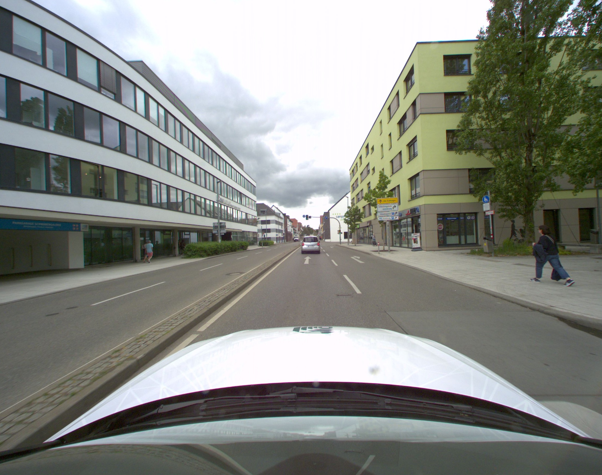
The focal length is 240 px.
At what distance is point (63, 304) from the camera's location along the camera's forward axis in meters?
6.69

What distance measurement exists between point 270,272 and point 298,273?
1266mm

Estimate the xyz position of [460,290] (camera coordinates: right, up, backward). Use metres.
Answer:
(4.43, -1.45, -6.59)

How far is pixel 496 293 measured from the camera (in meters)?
5.98

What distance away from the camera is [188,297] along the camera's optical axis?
660 centimetres

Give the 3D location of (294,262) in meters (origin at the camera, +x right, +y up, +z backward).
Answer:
(-0.38, -1.49, -14.55)

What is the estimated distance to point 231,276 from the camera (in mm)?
9761

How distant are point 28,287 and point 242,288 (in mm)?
8828

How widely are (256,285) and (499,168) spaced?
13.6m

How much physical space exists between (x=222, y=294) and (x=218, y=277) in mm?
4032

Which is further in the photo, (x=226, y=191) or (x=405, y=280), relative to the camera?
(x=226, y=191)

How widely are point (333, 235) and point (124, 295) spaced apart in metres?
72.3

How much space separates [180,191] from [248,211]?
25.7m

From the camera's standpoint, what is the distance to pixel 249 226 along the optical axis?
175 feet

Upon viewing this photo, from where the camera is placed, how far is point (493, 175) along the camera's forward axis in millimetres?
15103

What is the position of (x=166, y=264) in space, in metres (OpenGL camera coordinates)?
(-9.36, -1.88, -17.28)

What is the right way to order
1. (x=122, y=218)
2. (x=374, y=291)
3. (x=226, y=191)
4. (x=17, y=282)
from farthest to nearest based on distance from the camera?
1. (x=226, y=191)
2. (x=122, y=218)
3. (x=17, y=282)
4. (x=374, y=291)

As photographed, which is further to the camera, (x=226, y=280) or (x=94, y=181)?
(x=94, y=181)

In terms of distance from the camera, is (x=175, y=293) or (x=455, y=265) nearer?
(x=175, y=293)

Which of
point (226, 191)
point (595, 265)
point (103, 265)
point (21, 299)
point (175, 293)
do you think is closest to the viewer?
point (175, 293)

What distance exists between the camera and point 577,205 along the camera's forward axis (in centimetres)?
1754

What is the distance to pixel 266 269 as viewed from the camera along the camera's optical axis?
35.9 feet

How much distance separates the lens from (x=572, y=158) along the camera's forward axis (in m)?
6.85
